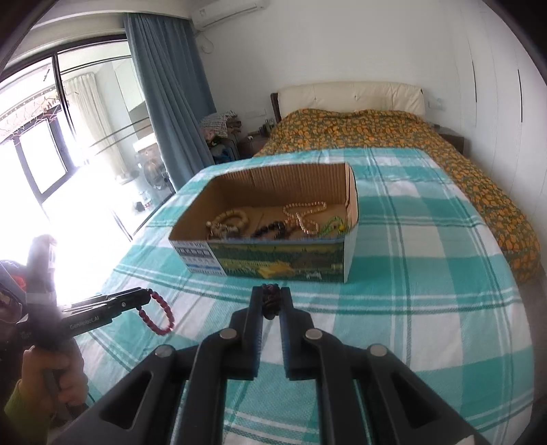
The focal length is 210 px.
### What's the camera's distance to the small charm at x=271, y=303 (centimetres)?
11.2 cm

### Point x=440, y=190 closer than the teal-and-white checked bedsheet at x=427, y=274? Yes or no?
no

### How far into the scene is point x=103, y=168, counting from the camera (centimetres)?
218.6 cm

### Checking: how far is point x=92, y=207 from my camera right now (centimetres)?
171.2 cm

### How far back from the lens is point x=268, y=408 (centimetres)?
17.1 cm

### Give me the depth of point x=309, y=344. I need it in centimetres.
7.2 cm

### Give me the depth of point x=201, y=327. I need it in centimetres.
27.3 cm

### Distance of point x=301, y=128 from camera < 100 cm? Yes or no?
no

